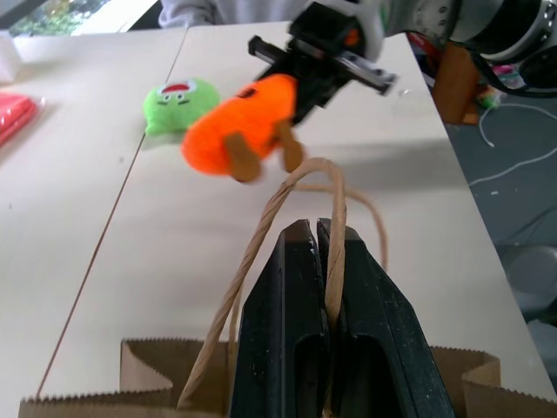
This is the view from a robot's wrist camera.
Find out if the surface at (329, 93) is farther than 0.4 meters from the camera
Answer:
No
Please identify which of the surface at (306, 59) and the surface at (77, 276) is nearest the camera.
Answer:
surface at (306, 59)
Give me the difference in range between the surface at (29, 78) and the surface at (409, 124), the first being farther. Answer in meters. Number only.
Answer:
0.121
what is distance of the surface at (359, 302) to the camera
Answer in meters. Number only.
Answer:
0.063
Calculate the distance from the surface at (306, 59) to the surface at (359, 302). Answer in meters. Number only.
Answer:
0.220
